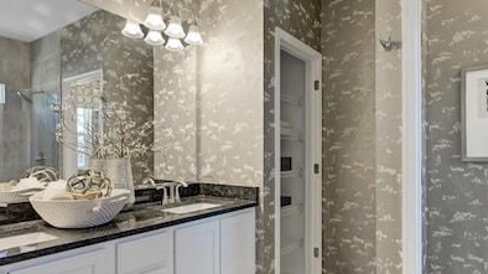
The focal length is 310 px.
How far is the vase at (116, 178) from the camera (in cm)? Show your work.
Edge pixels: (90, 157), (134, 203)
True size ≈ 37.7 cm
Size in the image = √((134 − 90)² + (203 − 157)²) = 64 px
Depth = focal length × true size / size in the image = 310 × 37.7 / 64 = 182.6 cm
